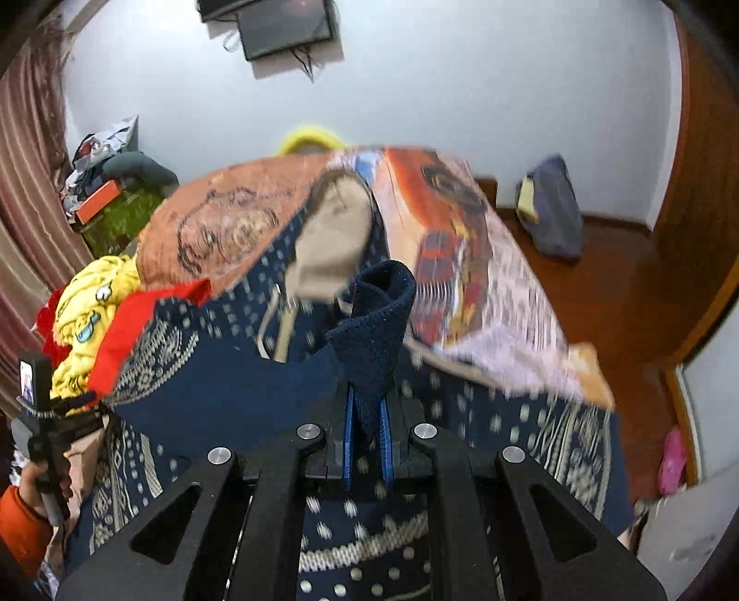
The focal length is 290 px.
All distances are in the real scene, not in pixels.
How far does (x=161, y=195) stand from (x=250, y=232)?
141.2cm

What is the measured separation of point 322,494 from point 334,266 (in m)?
0.29

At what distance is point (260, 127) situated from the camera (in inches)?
44.08

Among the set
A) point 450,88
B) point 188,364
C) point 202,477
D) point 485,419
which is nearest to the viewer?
point 202,477

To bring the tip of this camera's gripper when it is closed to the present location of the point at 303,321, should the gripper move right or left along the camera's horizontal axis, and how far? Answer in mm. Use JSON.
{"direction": "left", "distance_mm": 54}

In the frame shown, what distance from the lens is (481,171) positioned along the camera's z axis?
3.920 ft

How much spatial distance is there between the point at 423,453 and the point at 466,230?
0.44m

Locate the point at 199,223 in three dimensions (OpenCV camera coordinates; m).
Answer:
(-0.329, -0.168, 0.500)

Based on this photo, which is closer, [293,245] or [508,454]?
[508,454]

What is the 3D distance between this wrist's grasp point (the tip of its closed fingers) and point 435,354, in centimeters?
12.5

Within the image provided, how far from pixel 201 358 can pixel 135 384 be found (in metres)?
0.12

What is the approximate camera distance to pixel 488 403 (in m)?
0.20

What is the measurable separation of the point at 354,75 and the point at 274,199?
86.2 centimetres

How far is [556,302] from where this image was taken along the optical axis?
3.061ft

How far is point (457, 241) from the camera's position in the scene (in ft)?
1.41

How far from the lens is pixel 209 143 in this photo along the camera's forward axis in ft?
3.83

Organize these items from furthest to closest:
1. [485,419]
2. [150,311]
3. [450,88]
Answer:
[450,88] > [150,311] > [485,419]

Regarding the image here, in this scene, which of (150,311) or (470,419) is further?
(150,311)

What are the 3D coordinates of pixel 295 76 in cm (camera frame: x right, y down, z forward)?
(-28.5, -100.9, 93.1)

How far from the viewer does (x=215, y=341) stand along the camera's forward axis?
0.966 feet

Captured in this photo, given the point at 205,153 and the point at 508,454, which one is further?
the point at 205,153

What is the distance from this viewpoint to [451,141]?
110.9 cm

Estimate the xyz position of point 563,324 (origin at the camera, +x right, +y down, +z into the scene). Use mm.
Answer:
(753, 69, 862)

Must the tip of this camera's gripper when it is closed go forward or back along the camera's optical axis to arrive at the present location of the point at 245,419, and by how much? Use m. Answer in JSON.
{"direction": "forward", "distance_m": 0.104}

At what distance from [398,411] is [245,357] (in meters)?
0.23

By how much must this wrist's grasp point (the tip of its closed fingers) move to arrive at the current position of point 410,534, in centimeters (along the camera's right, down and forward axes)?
(3.5, 12.7, 2.5)

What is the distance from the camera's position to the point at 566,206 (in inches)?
38.77
